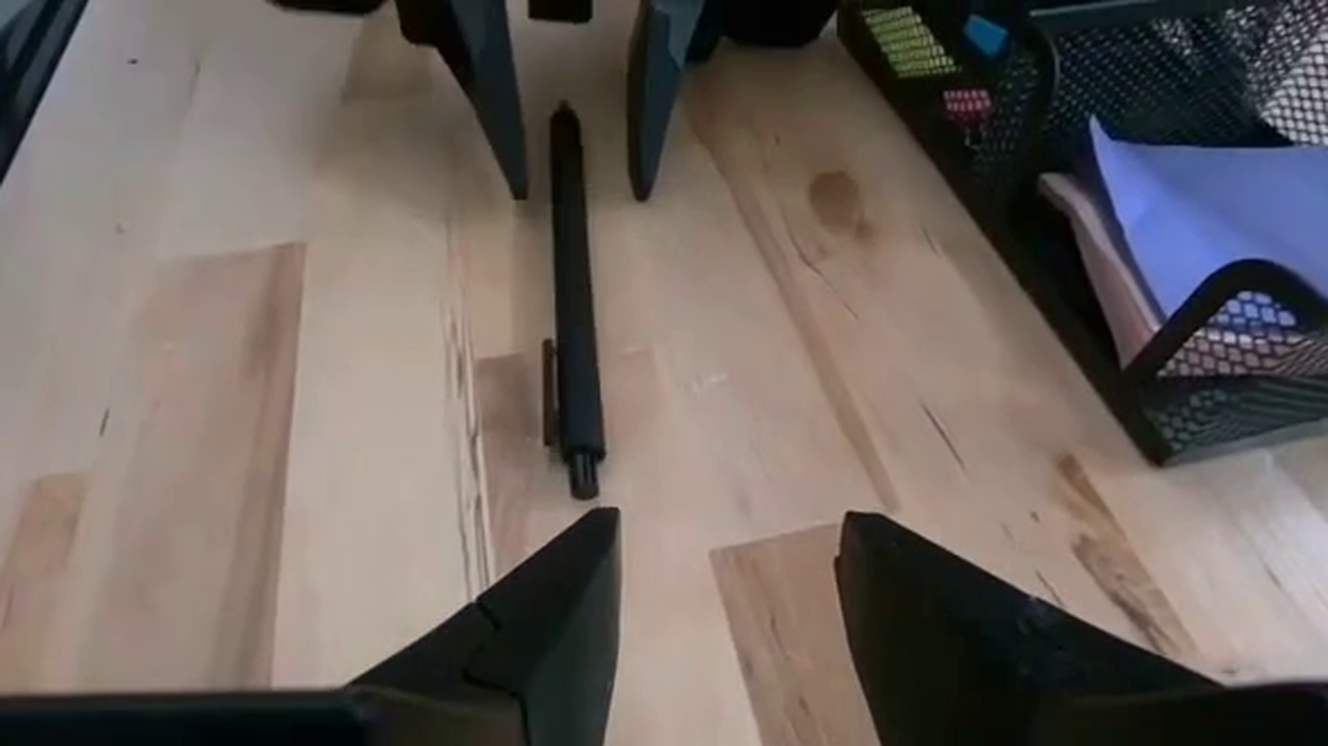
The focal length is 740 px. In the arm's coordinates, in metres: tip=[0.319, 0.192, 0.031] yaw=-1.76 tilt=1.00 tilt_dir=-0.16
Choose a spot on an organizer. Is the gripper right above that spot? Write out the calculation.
Organizer: at (1201, 342)
Spot straight below the gripper: (733, 640)
Offset right in the picture: about 0.106 m
Offset up in the picture: about 0.058 m
Picture right, in the arm's axes = (cos(yaw), sin(yaw)) = (cos(-1.76), sin(-1.76)) = (-0.188, -0.982)
Picture up, in the arm's axes = (-sin(yaw), cos(yaw)) = (0.982, -0.188)
Move = offset right * picture right + offset up * picture up = 0.106 * (-0.188, -0.982) + 0.058 * (0.982, -0.188) = (0.037, -0.115) m
Target = tip + move = (0.319, 0.192) + (0.037, -0.115) = (0.356, 0.077) m
Distance to move = sqrt(0.037^2 + (-0.115)^2) = 0.121 m
Lined up (within 0.02 m)? 0.121 >= 0.02, so no
